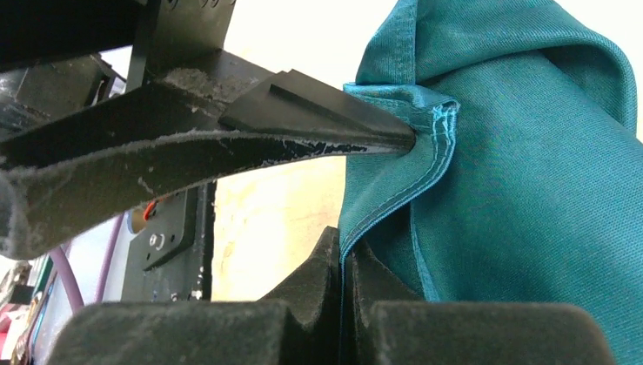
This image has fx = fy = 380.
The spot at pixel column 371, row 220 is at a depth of 11.8 cm.
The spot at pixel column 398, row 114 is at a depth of 14.3 cm.
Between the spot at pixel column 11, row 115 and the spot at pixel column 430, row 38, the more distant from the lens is the spot at pixel column 11, row 115.
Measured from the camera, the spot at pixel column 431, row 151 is 12.7 cm away.
